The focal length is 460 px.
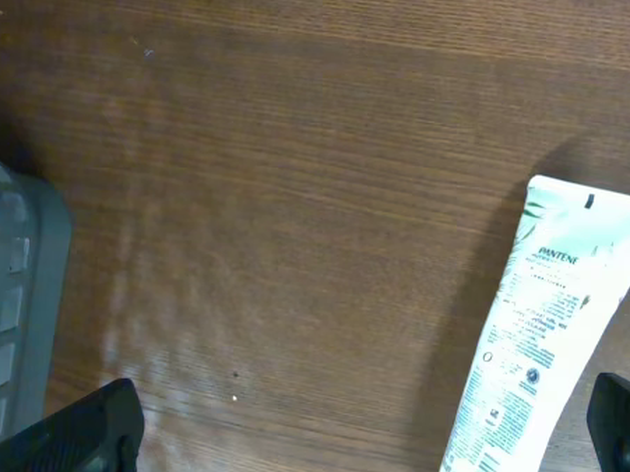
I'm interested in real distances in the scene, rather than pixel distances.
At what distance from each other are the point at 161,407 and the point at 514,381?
0.24m

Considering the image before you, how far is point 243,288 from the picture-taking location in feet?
1.03

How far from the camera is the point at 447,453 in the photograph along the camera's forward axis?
9.73 inches

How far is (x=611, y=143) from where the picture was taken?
24.5 centimetres

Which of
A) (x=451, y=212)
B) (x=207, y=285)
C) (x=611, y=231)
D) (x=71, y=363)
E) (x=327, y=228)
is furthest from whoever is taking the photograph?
(x=71, y=363)

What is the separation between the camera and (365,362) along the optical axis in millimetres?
290

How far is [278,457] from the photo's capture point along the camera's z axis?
0.31 metres

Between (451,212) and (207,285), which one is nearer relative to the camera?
(451,212)

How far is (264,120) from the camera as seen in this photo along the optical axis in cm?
30.5

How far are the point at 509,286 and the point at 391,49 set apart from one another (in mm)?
161

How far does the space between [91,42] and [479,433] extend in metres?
0.36

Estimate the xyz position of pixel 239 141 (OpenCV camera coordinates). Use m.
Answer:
(-0.049, -0.063, 0.311)

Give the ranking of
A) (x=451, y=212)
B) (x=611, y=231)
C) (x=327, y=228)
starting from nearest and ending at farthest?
(x=611, y=231)
(x=451, y=212)
(x=327, y=228)

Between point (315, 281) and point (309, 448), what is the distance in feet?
0.37

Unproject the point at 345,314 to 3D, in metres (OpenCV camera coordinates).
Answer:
(0.020, 0.051, 0.293)

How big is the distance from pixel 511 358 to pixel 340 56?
0.21m

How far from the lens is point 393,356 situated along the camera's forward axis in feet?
0.94

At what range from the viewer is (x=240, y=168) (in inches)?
12.23

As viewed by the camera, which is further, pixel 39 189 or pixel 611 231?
pixel 39 189

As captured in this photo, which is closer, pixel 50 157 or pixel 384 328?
pixel 384 328

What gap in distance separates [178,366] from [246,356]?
52mm

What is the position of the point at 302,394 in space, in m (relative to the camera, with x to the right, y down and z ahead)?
(-0.008, 0.105, 0.303)

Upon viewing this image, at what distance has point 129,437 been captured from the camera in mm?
95
